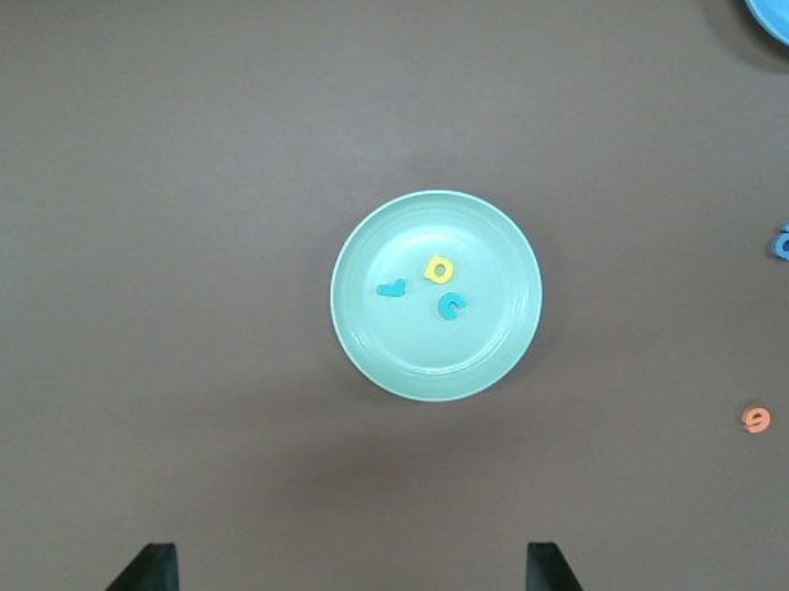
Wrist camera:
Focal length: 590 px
[request] Advance the TCP 200 millimeters along its approach direction: would it remain short of the green plate at column 494, row 343? Answer yes or no.
[reply] Yes.
[request] Estimate the left/right move needed to align the gripper with the green plate at column 494, row 343.
[reply] Right: 109 millimeters.
[request] Find how much the green plate at column 494, row 343 is above or below the end effector axis, per the wrist camera.
[reply] Up: 16 millimeters.
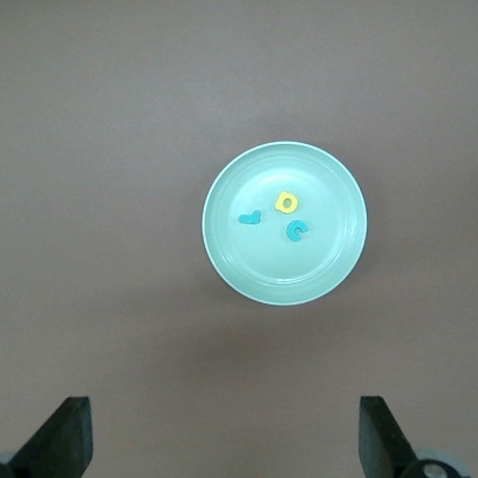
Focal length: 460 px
[request] Advance the TCP 160 millimeters along its approach direction: would it remain short of the green plate at column 229, row 259? Answer yes or no.
[reply] Yes.
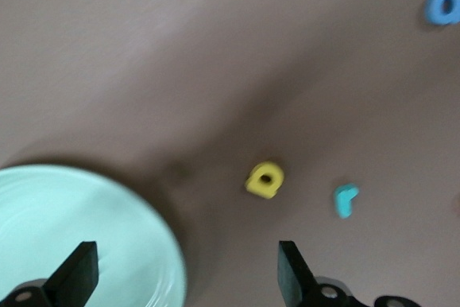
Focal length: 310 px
[request] Advance the TCP 30 millimeters along its approach direction: would it remain short of the green plate at column 40, row 235? Answer yes or no.
[reply] Yes.
